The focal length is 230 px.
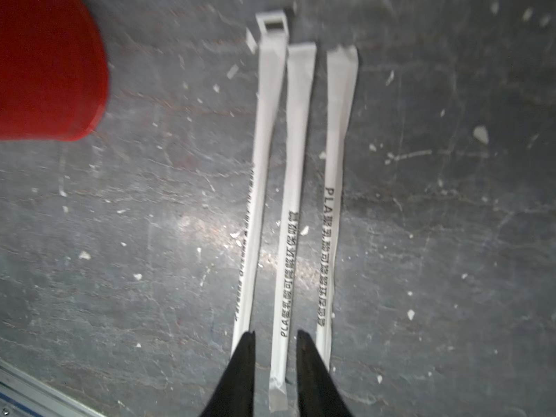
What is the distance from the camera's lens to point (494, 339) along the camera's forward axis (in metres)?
0.143

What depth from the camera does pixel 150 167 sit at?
160 millimetres

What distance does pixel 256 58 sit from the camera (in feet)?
0.414

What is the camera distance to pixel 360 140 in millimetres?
127

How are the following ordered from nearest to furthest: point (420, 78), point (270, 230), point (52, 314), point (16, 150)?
point (420, 78)
point (270, 230)
point (16, 150)
point (52, 314)

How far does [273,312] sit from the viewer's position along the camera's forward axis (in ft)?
0.565

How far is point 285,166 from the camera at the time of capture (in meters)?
0.139

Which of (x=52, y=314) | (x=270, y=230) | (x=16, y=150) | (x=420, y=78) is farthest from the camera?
(x=52, y=314)

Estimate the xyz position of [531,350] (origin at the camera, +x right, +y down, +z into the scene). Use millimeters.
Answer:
(152, 79, 140)

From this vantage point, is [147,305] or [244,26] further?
[147,305]

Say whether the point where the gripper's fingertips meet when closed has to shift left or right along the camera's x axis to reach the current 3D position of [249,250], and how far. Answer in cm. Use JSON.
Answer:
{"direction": "left", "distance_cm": 2.1}

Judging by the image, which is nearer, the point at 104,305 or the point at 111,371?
the point at 104,305

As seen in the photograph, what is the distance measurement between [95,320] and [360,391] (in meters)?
0.241

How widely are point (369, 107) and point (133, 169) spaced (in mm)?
156

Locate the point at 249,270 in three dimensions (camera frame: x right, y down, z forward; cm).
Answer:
(-2.0, 4.1, 16.4)

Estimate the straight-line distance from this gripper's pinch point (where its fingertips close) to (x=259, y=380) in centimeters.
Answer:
13.2

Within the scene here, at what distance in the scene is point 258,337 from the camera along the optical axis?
183mm

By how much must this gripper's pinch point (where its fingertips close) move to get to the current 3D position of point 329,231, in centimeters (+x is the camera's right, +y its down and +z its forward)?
(3.1, -3.8, 4.9)

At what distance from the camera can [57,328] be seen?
0.779 feet

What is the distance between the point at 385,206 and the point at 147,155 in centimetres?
15.5

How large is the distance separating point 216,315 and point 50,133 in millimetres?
157

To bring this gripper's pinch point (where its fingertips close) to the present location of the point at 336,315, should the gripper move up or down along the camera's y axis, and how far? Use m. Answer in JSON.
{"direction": "down", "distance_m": 0.019}

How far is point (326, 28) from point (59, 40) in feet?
0.459

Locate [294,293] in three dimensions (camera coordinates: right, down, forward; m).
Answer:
(0.012, 0.055, 0.163)

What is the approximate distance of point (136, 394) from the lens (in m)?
0.240

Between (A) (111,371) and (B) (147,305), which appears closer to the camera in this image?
(B) (147,305)

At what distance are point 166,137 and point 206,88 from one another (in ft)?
0.132
